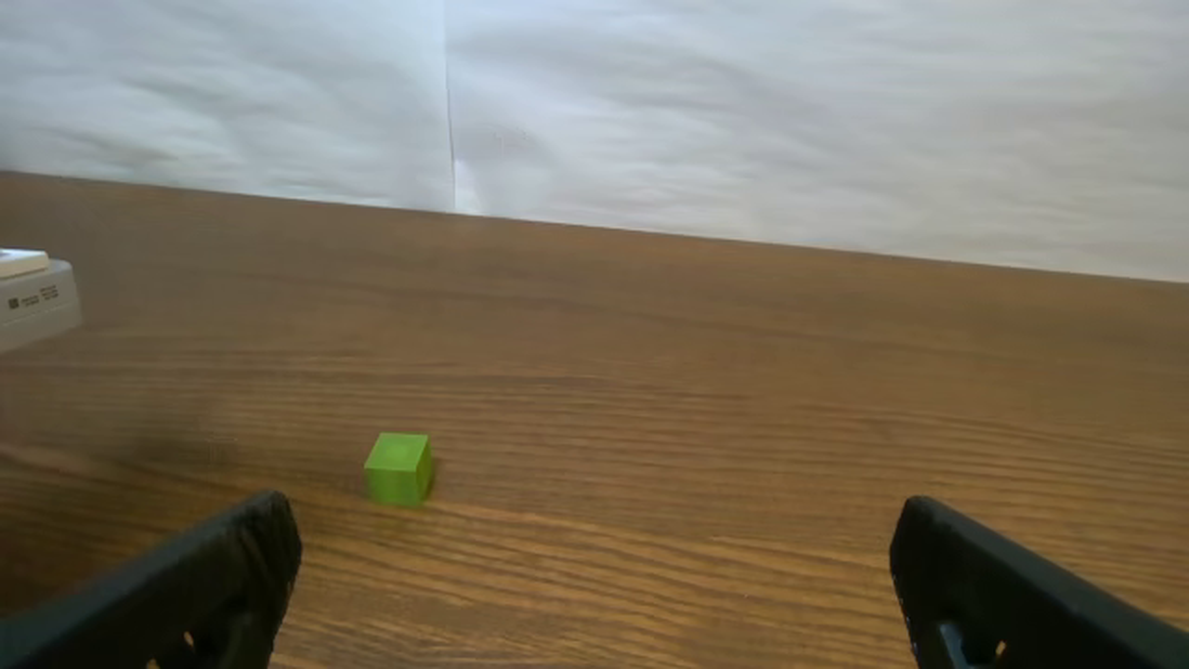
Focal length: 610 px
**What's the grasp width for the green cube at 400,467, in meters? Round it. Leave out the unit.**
0.03

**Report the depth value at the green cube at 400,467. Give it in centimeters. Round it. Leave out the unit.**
31

